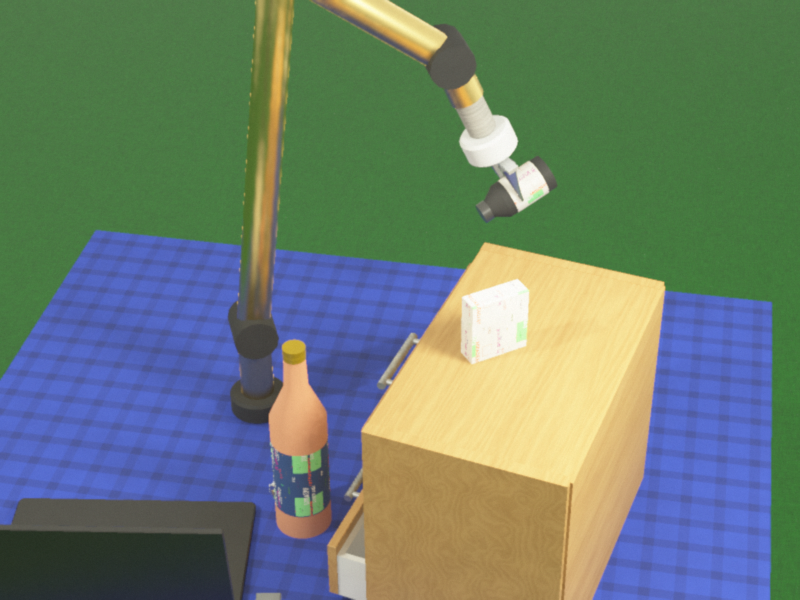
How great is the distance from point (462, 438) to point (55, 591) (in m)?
0.56

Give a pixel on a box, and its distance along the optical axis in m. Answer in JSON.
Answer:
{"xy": [494, 321], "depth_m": 1.867}

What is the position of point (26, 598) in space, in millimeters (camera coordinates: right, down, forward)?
(-467, 373, 1948)

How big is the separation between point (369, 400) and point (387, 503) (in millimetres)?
522

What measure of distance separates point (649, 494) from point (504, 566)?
42.9 centimetres

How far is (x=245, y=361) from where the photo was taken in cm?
226.3

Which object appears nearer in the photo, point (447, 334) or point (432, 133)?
point (447, 334)

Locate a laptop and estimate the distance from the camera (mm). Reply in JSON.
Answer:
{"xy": [125, 550], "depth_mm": 1864}

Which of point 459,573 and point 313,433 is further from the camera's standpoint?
point 313,433

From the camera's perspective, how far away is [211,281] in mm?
2606

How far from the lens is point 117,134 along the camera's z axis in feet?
14.21

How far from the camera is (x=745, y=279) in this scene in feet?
12.31

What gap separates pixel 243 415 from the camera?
230.3 cm

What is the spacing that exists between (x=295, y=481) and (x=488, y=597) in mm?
332

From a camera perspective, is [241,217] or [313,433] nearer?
[313,433]

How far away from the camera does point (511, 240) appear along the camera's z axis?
3894 millimetres

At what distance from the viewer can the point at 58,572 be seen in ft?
6.24

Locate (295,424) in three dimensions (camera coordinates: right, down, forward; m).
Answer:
(-0.135, 0.160, 2.005)

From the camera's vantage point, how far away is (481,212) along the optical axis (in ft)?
7.25
